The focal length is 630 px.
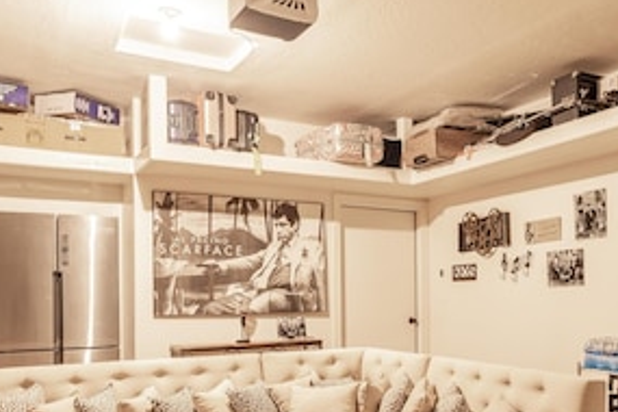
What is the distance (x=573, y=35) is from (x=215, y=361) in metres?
3.01

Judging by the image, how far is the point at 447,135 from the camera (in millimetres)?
5317

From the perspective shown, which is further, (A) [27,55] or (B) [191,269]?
(B) [191,269]

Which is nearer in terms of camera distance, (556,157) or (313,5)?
(313,5)

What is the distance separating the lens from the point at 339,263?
239 inches

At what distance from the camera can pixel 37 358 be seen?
192 inches

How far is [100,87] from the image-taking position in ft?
17.6

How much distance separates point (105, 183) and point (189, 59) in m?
1.63

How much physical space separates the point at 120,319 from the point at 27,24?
2308 millimetres

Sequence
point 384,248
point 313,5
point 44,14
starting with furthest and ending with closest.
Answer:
point 384,248
point 44,14
point 313,5

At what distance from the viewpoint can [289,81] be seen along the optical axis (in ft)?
16.6

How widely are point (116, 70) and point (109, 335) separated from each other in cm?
201

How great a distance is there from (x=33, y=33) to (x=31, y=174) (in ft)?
4.81

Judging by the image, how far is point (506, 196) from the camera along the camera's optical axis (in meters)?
5.31

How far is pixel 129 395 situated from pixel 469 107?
3.61m

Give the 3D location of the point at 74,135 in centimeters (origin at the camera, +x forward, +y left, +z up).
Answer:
(523, 176, 50)

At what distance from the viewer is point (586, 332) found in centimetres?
441

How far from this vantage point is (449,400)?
2.91 m

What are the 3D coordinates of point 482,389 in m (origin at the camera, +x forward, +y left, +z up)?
(2.98, -0.87, -0.91)

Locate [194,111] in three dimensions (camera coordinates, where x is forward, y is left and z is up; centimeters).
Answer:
(512, 84, 68)

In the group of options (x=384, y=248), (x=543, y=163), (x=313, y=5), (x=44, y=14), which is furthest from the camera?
(x=384, y=248)

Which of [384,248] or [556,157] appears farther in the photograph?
[384,248]

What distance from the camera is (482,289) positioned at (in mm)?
5531
